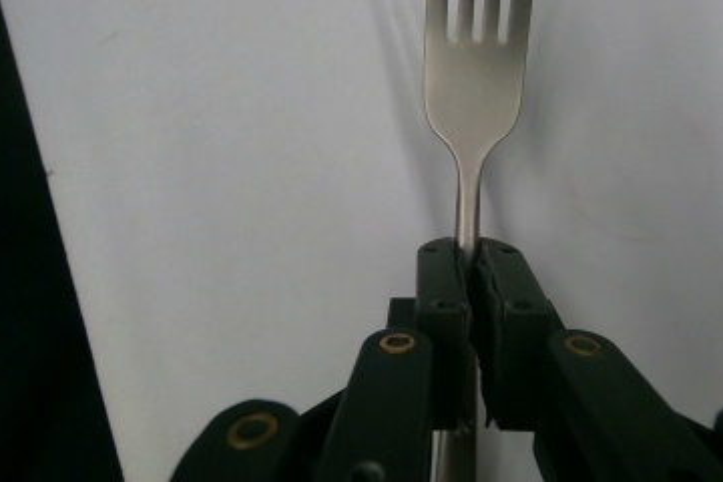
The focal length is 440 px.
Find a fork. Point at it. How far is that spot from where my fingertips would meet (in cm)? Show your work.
Where the fingertips would meet: at (455, 266), depth ≈ 11.2 cm
Fork: at (472, 67), depth ≈ 9.2 cm
Forward = object depth - fingertip depth = 9.2 - 11.2 = -2.0 cm
Right of the fingertips ≈ 0.2 cm
Down from the fingertips ≈ -4.3 cm
Total distance = √(forward² + right² + down²) = √((-2.0)² + 0.2² + (-4.3)²) = 4.7 cm
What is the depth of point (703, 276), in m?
0.121
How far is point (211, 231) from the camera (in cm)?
13.0
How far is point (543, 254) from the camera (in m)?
0.124
